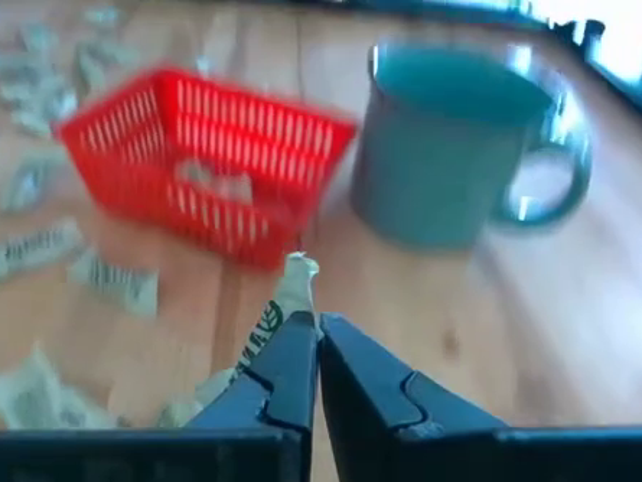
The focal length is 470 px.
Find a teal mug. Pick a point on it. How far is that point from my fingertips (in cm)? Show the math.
Where the fingertips would meet: pixel (327, 338), depth ≈ 10.9 cm
Teal mug: pixel (443, 88), depth ≈ 31.2 cm
Forward = object depth - fingertip depth = 31.2 - 10.9 = 20.3 cm
Right of the fingertips ≈ 9.7 cm
Down from the fingertips ≈ -13.1 cm
Total distance = sqrt(forward^2 + right^2 + down^2) = sqrt(20.3^2 + 9.7^2 + (-13.1)^2) = 26.0 cm
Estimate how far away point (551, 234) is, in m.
0.332
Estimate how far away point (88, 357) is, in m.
0.226
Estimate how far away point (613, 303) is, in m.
0.291
